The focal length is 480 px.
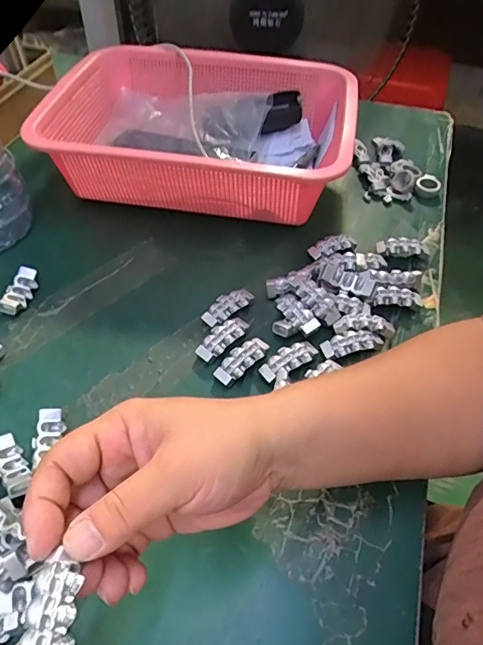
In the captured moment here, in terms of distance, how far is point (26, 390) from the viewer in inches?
14.03

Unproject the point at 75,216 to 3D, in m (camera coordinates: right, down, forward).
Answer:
(-0.168, -0.107, 0.484)

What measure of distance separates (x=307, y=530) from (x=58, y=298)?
10.81 inches

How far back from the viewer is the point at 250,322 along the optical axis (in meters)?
0.400

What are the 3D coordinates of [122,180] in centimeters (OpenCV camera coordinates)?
(-11.3, -13.5, 45.6)

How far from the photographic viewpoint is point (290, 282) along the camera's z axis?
0.407 metres

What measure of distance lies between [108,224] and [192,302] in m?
0.140

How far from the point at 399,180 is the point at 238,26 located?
0.313 metres

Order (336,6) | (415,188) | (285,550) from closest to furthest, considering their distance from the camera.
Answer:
(285,550) < (415,188) < (336,6)

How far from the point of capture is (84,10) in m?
0.554

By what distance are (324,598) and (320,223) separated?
340 mm

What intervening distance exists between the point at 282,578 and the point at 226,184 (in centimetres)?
31.2

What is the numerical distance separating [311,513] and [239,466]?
0.369 feet

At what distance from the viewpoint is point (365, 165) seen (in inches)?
20.94

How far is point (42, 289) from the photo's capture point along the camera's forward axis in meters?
0.417

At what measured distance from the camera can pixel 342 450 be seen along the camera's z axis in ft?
0.815

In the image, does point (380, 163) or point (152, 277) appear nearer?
point (152, 277)

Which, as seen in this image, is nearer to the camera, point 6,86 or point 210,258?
point 210,258

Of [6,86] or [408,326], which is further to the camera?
[6,86]

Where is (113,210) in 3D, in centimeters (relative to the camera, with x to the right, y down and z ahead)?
(-13.2, -11.5, 49.2)

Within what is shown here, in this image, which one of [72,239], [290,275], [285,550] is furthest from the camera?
[72,239]

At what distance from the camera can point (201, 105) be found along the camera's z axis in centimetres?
51.5

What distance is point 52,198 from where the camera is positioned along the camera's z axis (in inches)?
19.72
